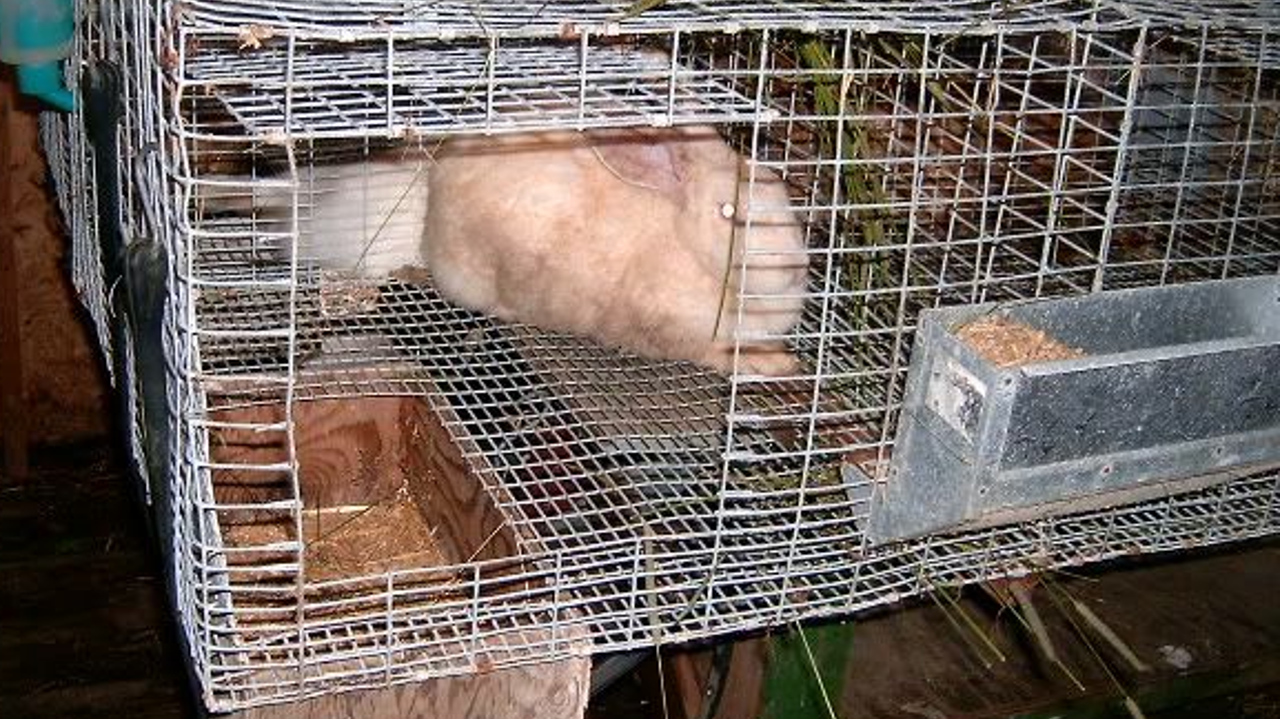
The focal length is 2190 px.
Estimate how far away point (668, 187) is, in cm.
202.8
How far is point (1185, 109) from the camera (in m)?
1.898
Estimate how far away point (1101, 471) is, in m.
1.546
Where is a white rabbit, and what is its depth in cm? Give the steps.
Location: (622, 242)
Opposite edges: (431, 198), (804, 282)
Size in the image = sqrt((804 - 431)^2 + (282 - 198)^2) = 382 px
True size: about 35.6 cm
Depth = focal length * true size / size in the image = 2190 * 35.6 / 382 = 204.1 cm
